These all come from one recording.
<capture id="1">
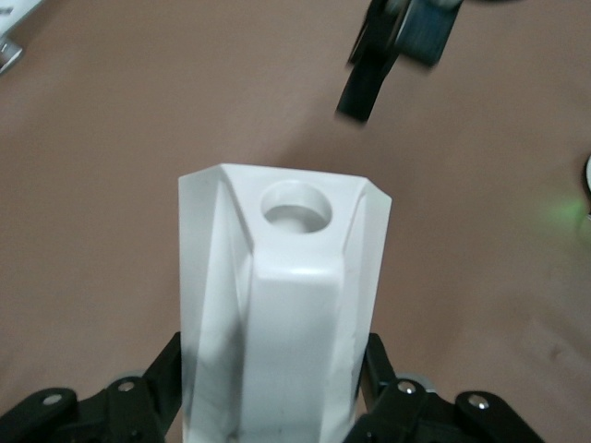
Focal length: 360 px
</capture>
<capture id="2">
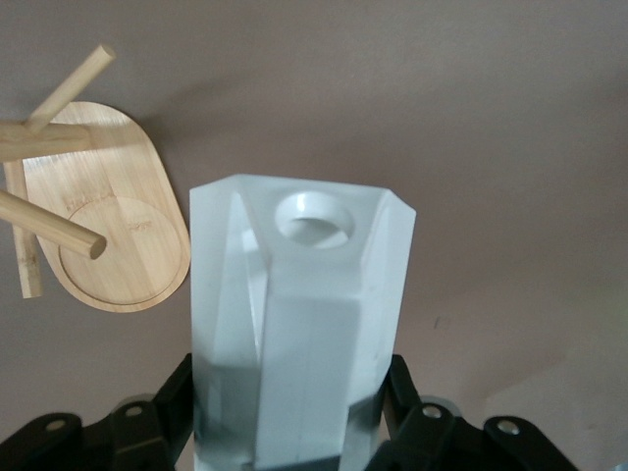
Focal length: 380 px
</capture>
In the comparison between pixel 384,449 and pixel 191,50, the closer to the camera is pixel 384,449.
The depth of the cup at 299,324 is 10.1 centimetres.
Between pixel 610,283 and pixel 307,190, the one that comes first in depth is pixel 307,190.
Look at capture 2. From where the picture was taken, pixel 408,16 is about 43.0 centimetres away.
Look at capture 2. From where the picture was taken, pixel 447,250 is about 52.7 centimetres away.
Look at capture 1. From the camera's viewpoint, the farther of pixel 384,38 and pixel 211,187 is pixel 384,38.
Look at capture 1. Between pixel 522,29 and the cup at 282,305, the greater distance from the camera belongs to pixel 522,29.
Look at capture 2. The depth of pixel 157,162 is 38.7 centimetres.
